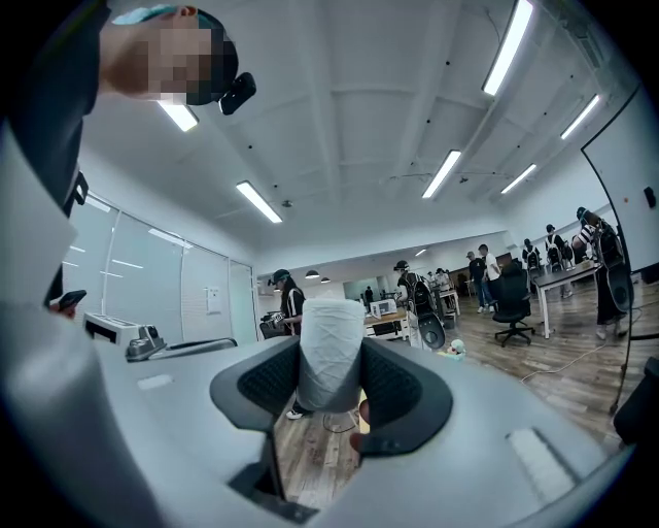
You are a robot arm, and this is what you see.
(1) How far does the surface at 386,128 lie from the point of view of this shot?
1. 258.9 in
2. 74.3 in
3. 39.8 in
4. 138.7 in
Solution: 2
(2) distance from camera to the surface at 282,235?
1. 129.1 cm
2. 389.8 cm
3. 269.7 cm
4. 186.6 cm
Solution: 2
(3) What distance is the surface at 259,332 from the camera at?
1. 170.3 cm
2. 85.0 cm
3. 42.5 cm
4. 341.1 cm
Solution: 4
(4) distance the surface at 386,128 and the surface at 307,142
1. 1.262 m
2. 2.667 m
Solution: 1
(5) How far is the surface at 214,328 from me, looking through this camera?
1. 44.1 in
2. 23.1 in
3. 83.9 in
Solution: 3
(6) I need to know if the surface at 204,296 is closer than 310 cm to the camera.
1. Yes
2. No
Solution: 1
